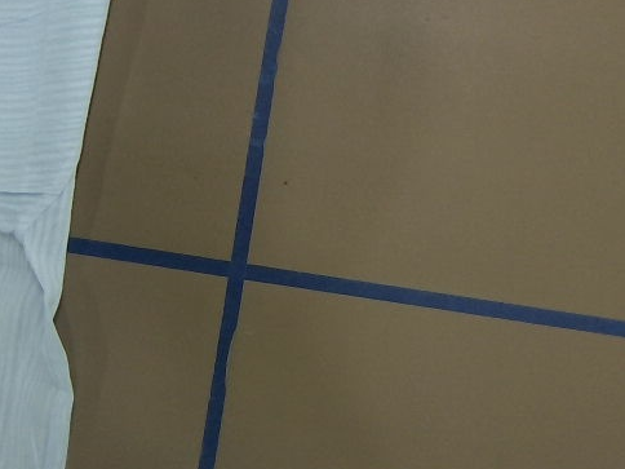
From the lens, the surface at (0, 70) is about 35cm away.
The camera's distance to the surface at (282, 424) comes out to 37cm.
From the viewpoint of this photo, the surface at (216, 367) is 36cm away.
From the viewpoint of this photo, the surface at (106, 353) is 36cm away.
By my estimate, the surface at (5, 242) is 36cm from the camera.
